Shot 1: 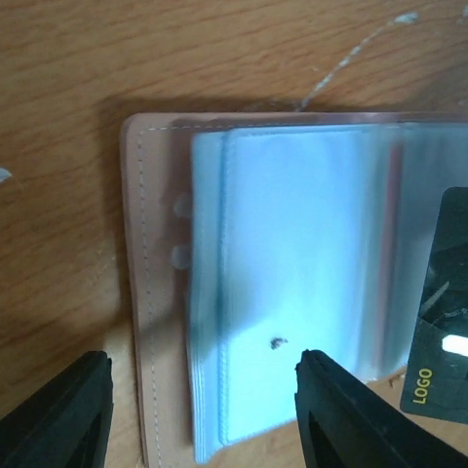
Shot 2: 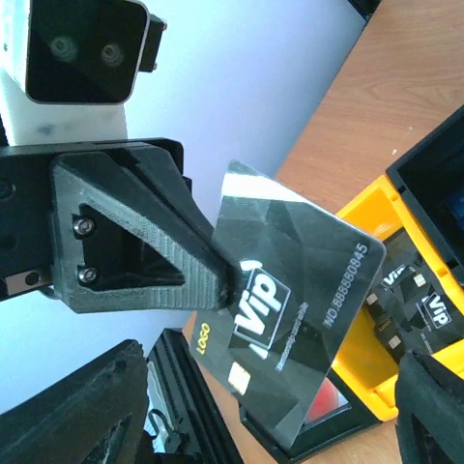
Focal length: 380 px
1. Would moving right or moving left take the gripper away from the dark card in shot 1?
left
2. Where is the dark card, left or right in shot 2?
right
